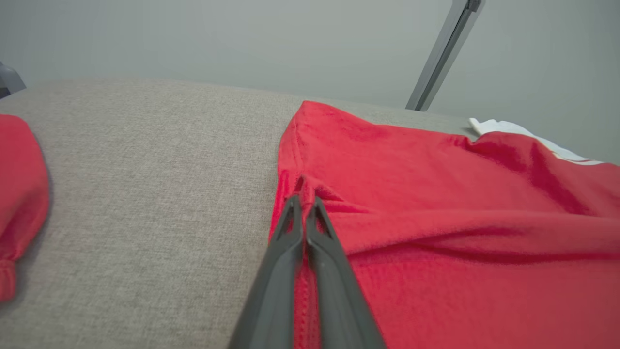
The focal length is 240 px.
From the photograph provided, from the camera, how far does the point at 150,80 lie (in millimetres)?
278

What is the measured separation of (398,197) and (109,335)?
0.177 m

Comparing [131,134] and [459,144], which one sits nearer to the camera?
[131,134]

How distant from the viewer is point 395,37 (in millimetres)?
492

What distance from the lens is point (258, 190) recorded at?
162 mm

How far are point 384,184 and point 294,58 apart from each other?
1.448ft

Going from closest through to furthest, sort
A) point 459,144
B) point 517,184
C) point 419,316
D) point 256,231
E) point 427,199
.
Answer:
point 419,316, point 256,231, point 427,199, point 517,184, point 459,144

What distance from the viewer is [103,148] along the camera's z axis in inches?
6.81

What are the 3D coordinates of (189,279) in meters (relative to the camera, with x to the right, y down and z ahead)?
(-0.060, 0.046, 0.115)

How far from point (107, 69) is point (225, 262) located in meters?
0.645

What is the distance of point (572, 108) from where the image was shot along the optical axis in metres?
0.609

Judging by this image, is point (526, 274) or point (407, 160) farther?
point (407, 160)

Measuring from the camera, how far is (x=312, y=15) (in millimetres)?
458

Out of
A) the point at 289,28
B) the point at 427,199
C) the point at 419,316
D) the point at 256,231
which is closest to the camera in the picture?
the point at 419,316

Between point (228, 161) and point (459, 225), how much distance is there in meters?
0.163

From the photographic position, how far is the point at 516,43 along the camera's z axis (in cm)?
50.6

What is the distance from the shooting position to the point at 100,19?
0.443 m

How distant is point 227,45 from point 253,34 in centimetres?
6.1

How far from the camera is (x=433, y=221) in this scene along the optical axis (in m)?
0.141

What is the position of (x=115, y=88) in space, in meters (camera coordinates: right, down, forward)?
(-0.214, -0.106, 0.250)

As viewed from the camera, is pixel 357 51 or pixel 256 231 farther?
pixel 357 51

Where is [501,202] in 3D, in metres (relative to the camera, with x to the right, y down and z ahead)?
(0.150, 0.013, 0.184)

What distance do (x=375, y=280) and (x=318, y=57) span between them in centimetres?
51.0
